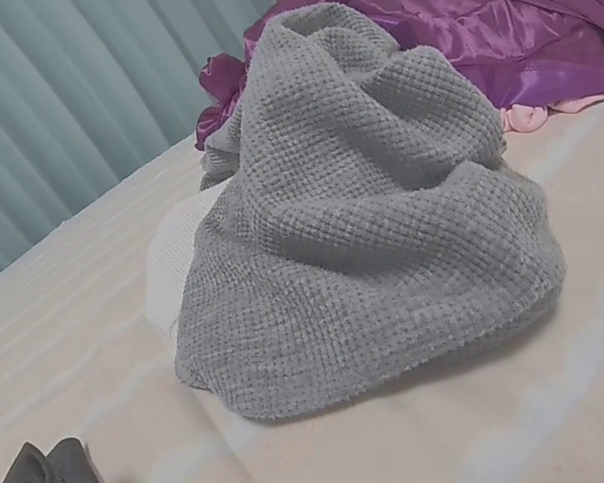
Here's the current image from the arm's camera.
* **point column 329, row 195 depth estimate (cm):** 16
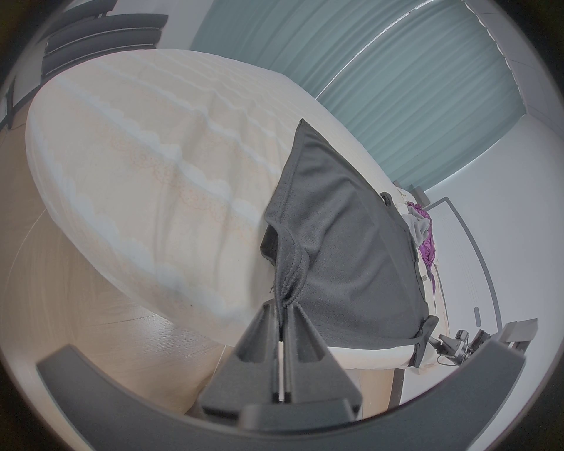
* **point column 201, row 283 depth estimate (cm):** 9
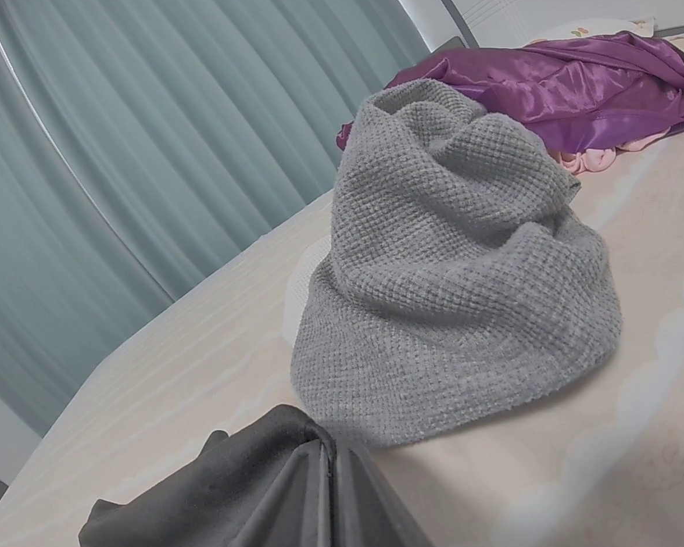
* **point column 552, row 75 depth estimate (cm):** 21
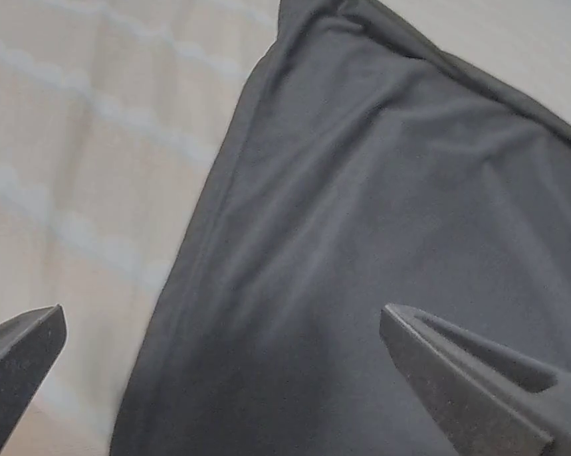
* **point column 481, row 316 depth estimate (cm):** 21
